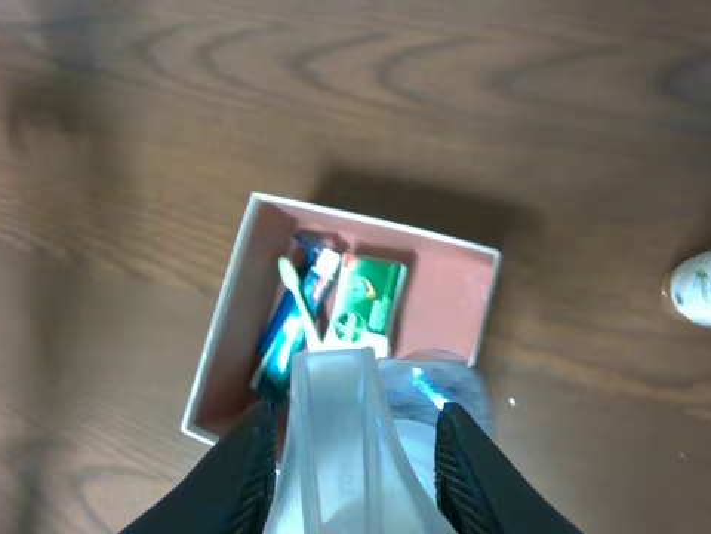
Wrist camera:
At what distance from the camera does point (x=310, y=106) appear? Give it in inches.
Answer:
Around 18.7 inches.
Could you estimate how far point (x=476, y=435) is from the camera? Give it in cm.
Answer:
The camera is 7.9 centimetres from point (x=476, y=435).
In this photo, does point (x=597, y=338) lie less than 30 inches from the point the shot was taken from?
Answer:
yes
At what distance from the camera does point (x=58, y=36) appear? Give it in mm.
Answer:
Maybe 582 millimetres.
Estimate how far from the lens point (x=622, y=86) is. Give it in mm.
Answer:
The depth is 401 millimetres.
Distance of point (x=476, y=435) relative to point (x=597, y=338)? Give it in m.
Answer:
It comes to 0.347 metres.
